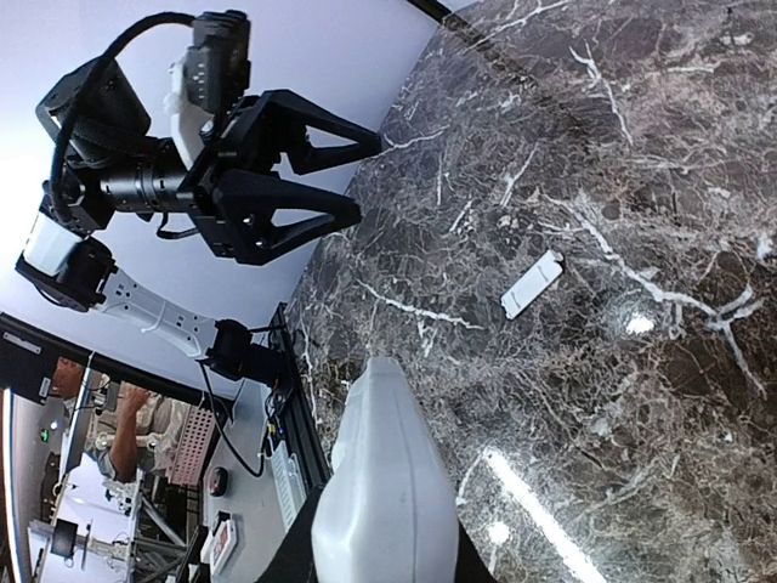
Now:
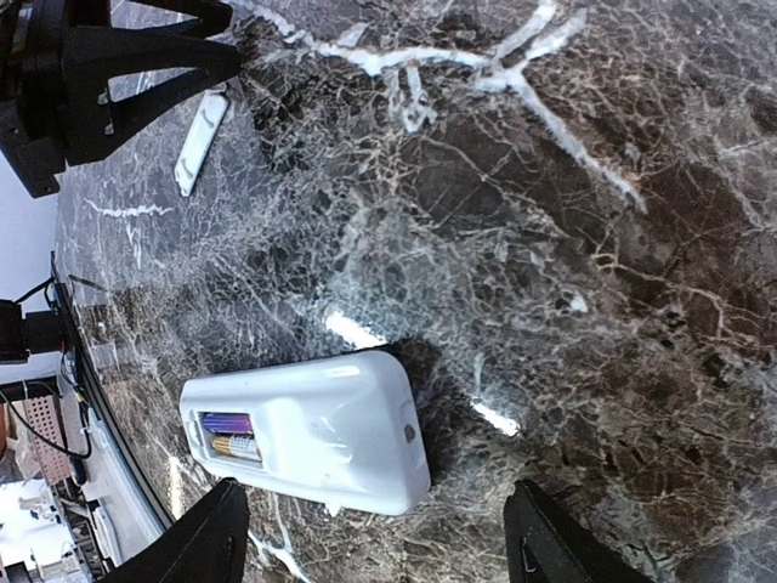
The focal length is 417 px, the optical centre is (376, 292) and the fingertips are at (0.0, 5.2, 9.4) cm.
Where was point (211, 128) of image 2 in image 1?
[545, 282]
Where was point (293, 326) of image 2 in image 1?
[570, 426]
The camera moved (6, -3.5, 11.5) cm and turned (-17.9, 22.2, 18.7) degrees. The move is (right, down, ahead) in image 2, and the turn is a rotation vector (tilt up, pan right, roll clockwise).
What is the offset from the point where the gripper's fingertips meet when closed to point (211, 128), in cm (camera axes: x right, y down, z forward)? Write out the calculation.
Match in image 1: (545, 282)
Lens distortion: too large to triangulate
Depth: about 17.6 cm
Right of the camera: about -7.8 cm
Down from the camera: about -7.8 cm
From the fingertips = (right, down, depth) - fingertips = (-7.8, -7.8, 17.6) - (0.0, 5.2, 9.4) = (-7.8, -13.0, 8.2) cm
Between the fingers? no
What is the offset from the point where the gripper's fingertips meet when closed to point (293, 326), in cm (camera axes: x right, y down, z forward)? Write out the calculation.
Match in image 1: (570, 426)
Lens distortion: too large to triangulate
Depth: about 15.0 cm
Right of the camera = (x - centre x) * depth / focal length = (293 - 376) * 15.0 / 417 = -3.0 cm
Down from the camera = (y - centre y) * depth / focal length = (326 - 292) * 15.0 / 417 = 1.2 cm
From the fingertips = (right, down, depth) - fingertips = (-3.0, 1.2, 15.0) - (0.0, 5.2, 9.4) = (-3.0, -4.0, 5.6) cm
Between the fingers? no
